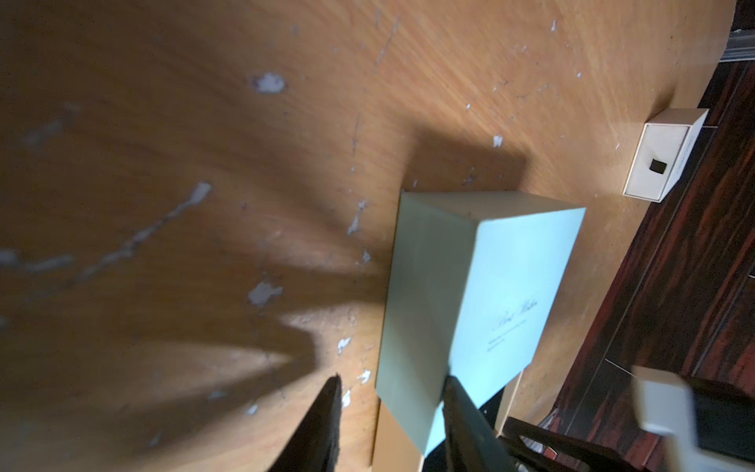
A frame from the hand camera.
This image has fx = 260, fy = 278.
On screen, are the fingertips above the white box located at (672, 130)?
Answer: No.
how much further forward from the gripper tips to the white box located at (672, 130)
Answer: 23.2 centimeters.
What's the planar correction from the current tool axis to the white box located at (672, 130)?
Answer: Right 30.4 centimeters, up 5.7 centimeters.
